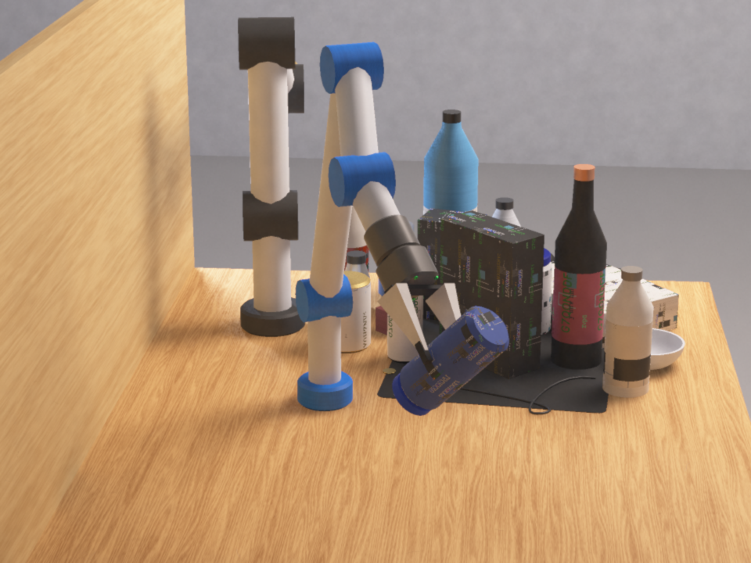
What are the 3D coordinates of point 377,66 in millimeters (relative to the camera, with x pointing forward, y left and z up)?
(2098, -2, 267)

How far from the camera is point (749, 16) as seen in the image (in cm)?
584.7

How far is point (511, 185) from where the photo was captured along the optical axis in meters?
5.84

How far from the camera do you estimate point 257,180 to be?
257.1 centimetres

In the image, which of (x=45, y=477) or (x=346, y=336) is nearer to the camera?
(x=45, y=477)

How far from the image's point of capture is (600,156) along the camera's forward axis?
6.07 metres

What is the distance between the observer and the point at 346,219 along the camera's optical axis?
2241 mm

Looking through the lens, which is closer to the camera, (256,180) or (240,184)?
(256,180)

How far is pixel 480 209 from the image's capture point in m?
5.58

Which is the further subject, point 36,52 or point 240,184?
point 240,184

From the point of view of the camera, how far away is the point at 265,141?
255.2cm

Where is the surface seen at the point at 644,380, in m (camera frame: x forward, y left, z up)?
(2.404, -0.384, -0.141)

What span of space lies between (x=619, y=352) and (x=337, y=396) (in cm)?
40.3

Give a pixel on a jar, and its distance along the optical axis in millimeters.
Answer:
(451, 360), 1881 millimeters

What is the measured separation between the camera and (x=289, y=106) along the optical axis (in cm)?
267.5

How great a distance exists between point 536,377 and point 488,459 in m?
0.29

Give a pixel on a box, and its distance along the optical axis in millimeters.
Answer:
(497, 281), 2435 millimeters

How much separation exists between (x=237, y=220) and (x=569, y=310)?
3.10 m

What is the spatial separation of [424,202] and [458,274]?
0.27 m
